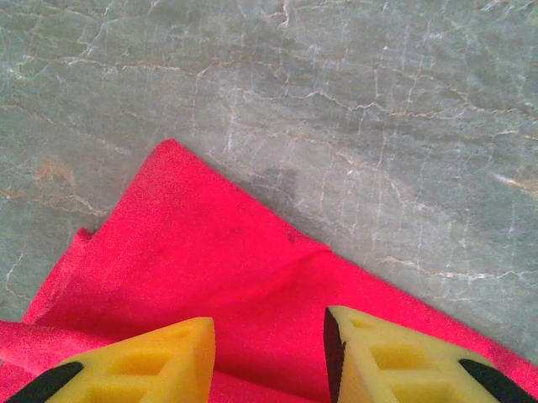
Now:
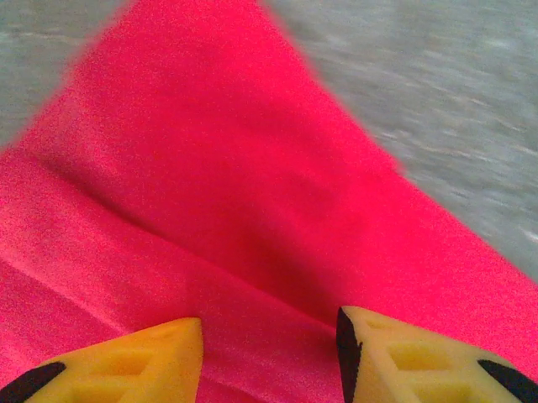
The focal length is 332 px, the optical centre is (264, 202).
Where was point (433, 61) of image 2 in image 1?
[387, 53]
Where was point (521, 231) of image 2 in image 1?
[489, 174]
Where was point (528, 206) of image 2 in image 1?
[490, 153]
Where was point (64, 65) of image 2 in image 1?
[144, 82]
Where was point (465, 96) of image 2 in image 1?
[416, 74]
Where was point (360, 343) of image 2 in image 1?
on the gripper
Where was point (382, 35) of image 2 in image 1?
[346, 40]
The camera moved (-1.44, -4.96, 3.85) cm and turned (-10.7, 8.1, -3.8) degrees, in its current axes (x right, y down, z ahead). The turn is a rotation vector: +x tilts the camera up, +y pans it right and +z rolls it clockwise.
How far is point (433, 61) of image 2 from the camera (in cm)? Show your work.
Same point in image 1: (387, 53)
Lens distortion: small
With the camera's turn undone = (387, 53) rotated by (10.7, -8.1, 3.8) degrees = (358, -12)
Disparity in x = 358 - 433 = -75 px
Pixels from centre = 358 - 264 = 94 px
Depth = (focal length * move right - pixels from centre * move ahead) / disparity = (332 * (-1.44) - 94 * 3.85) / (-75) = (-478.08 - 361.9) / (-75) = -839.98 / (-75) = 11.2 cm
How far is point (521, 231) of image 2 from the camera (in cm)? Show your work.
Same point in image 1: (489, 174)
Lens distortion: small
With the camera's turn undone = (489, 174) rotated by (10.7, -8.1, 3.8) degrees = (434, 128)
Disparity in y = 128 - 231 = -103 px
Pixels from centre = 128 - 202 = -74 px
Depth = (focal length * move down - pixels from centre * move ahead) / disparity = (332 * (-4.96) - (-74) * 3.85) / (-103) = (-1646.72 - (-284.9)) / (-103) = -1361.82 / (-103) = 13.2 cm
